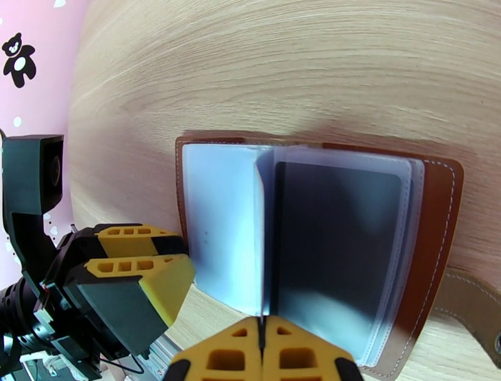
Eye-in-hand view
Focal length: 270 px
### i need the depth for the card holder at (235, 182)
(in centimetres) Leave out the unit.
13.1

### Which way must you shift to be aligned with the card holder at (235, 182): left or right?
left

### To center the gripper's aim on the card holder at (235, 182), which vertical direction in the camera picture?
up

